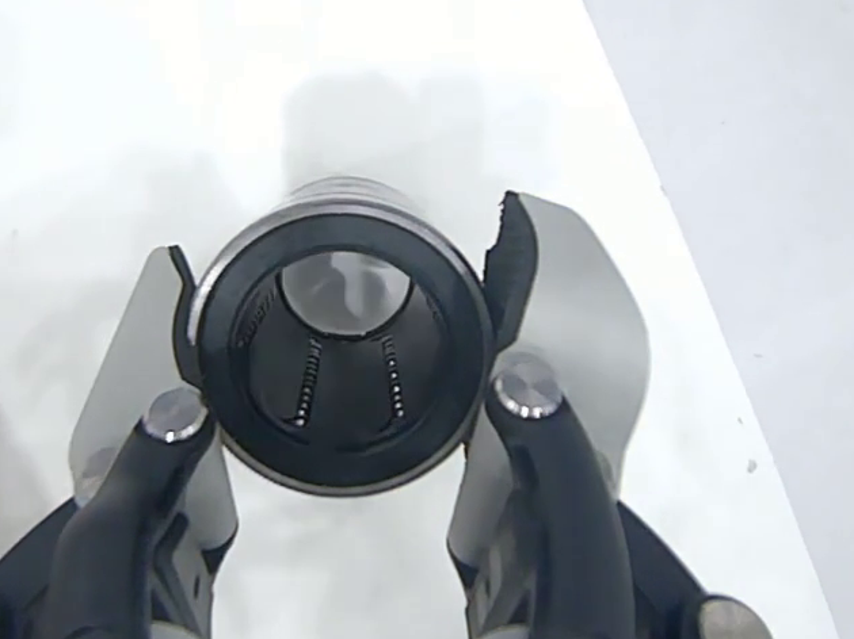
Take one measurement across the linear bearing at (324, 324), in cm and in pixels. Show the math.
True size ≈ 4.8 cm
Endpoints: (251, 226), (432, 467)
Size in the image = sqrt((432 - 251)^2 + (467 - 226)^2) = 301 px
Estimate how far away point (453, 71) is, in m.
0.167
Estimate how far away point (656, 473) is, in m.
0.186
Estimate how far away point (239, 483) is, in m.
0.191
